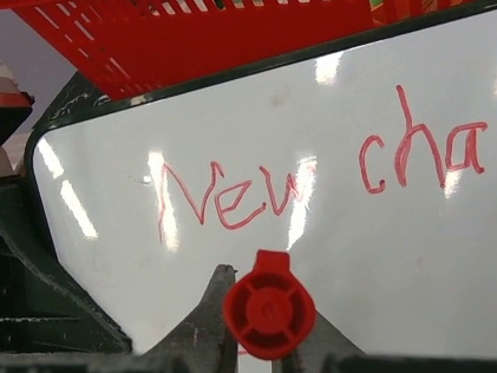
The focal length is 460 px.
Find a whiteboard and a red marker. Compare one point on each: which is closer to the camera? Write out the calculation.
Whiteboard: pixel (492, 247), depth ≈ 20.0 cm
Red marker: pixel (269, 311), depth ≈ 7.8 cm
Comparison: 7.8 < 20.0
Closer: red marker
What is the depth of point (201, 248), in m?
0.24
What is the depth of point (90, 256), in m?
0.27
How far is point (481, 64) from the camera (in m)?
0.19
